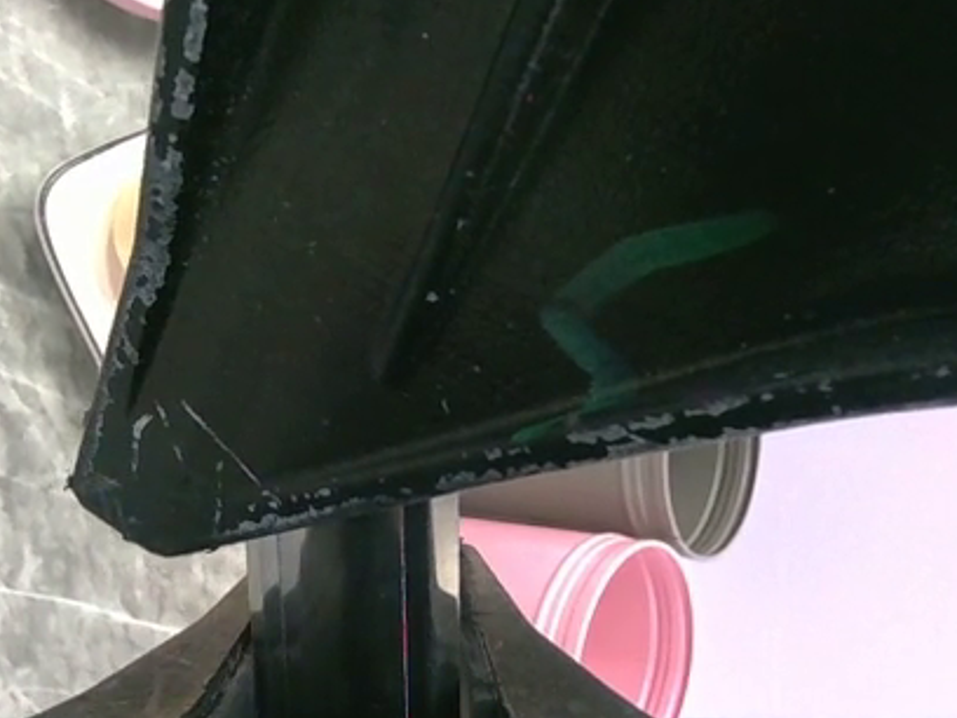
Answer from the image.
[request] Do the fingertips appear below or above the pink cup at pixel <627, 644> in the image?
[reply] above
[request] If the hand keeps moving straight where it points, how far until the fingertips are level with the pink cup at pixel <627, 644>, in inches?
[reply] ~5.1 inches
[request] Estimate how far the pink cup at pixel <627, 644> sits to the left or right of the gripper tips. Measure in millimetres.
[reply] right: 110 millimetres
